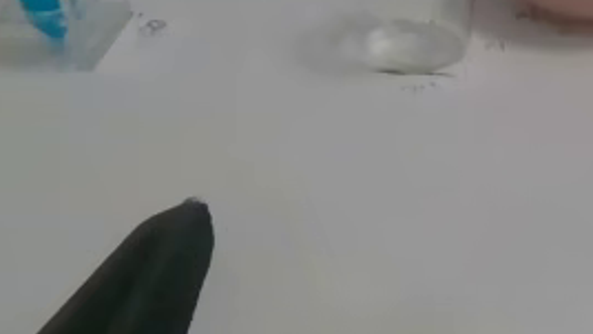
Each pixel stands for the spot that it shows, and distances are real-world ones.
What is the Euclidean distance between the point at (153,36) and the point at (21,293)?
Somewhere around 24.7 centimeters.
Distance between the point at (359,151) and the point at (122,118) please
Looks like 13.9 centimeters.
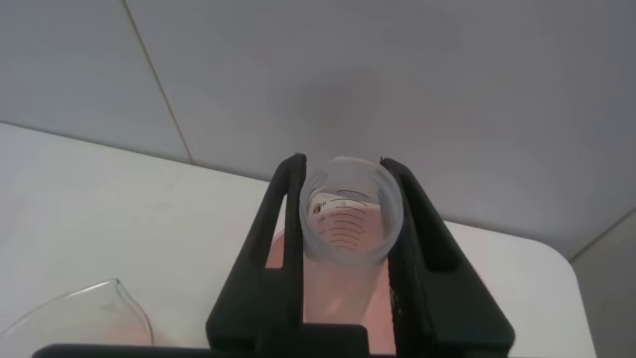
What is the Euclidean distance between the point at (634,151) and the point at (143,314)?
Somewhere around 37.2 centimeters.
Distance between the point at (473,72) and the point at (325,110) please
Looks like 10.8 centimeters.
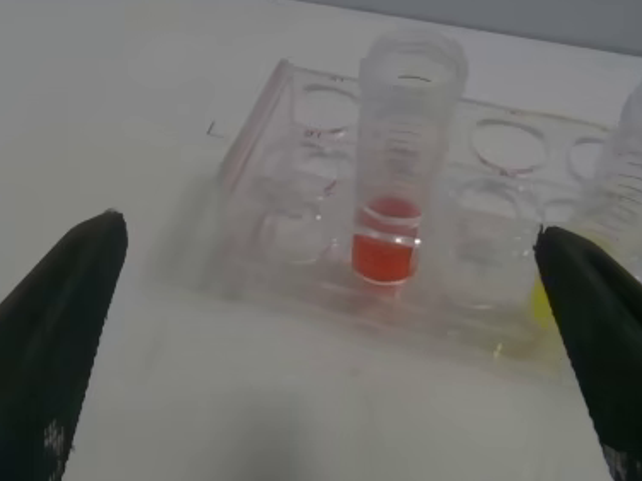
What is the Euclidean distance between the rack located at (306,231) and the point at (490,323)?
Somewhere around 9.9 centimeters.
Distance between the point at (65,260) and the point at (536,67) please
Looks like 35.5 centimeters.
